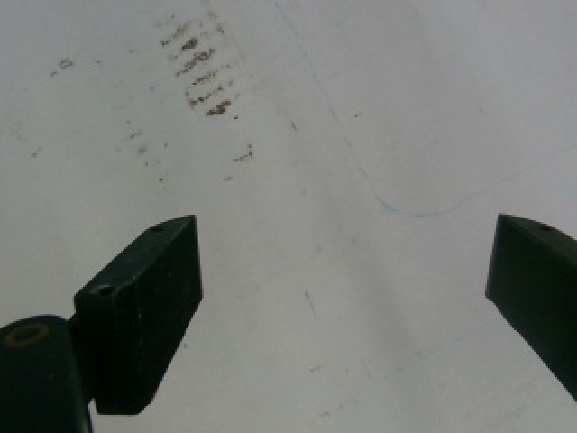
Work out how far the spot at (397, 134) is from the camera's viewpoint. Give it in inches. The camera is 9.2 in from the spot at (397, 134).
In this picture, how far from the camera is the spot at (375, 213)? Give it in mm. That's 233 mm.
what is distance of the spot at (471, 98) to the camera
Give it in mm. It's roughly 230 mm from the lens.
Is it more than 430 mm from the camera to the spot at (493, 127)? no
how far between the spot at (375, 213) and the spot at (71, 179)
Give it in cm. About 19.0 cm apart.
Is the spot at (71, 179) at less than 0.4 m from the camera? yes
